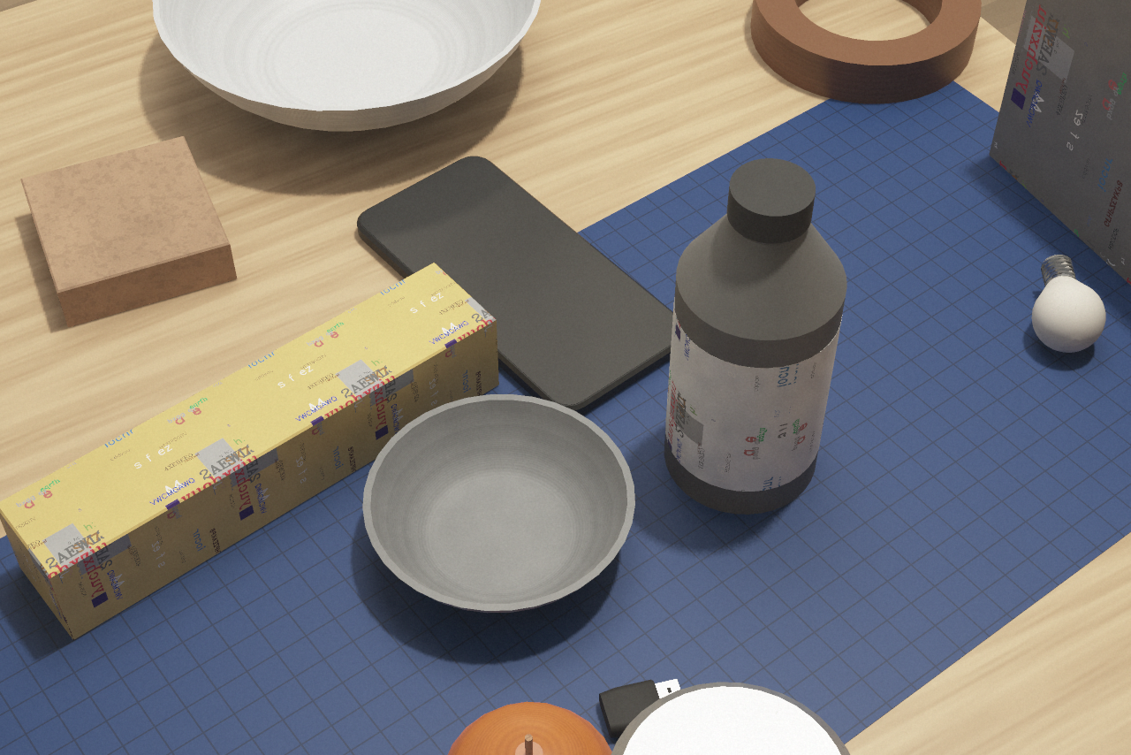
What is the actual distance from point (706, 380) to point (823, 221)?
0.630 feet

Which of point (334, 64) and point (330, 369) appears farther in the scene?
point (334, 64)

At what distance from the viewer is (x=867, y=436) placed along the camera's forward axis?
0.711 meters

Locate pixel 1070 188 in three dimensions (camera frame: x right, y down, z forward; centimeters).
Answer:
(23.1, -8.6, 78.2)

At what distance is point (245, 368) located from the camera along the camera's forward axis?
68.0cm

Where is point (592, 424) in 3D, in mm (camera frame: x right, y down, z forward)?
(11, 19, 680)

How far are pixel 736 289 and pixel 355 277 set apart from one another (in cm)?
23.0

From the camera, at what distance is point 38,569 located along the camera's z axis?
24.63 inches

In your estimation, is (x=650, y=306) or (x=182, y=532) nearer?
(x=182, y=532)

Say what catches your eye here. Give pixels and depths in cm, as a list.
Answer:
- bottle [753, 346]: 61.1 cm
- box [128, 230]: 76.1 cm

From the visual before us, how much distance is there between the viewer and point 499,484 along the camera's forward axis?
68.9 cm

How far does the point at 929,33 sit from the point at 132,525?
46.7 centimetres

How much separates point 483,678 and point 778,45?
38.3 centimetres

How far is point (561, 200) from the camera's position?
2.651 feet

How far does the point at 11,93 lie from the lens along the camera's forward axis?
86.0 centimetres

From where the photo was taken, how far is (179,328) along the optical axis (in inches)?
29.64

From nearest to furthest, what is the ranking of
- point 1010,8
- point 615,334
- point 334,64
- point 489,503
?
1. point 489,503
2. point 615,334
3. point 334,64
4. point 1010,8

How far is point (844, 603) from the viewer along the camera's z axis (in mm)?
656
